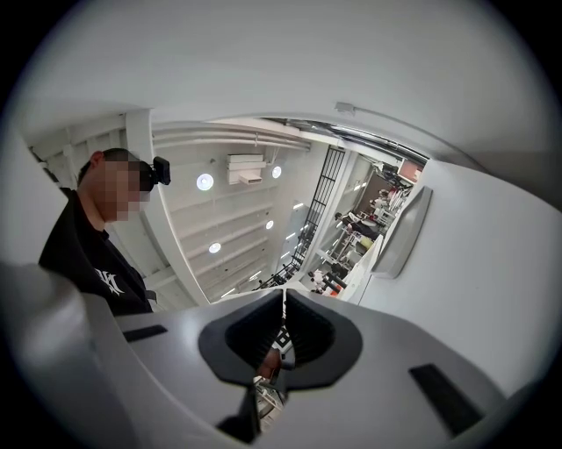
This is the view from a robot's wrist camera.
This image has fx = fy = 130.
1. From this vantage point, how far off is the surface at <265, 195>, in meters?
5.990
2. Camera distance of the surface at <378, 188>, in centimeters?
478.7
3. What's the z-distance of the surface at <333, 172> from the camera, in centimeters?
516.9
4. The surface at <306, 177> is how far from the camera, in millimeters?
5853
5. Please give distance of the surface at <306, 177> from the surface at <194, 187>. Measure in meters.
4.551
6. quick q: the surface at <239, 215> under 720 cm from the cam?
Yes
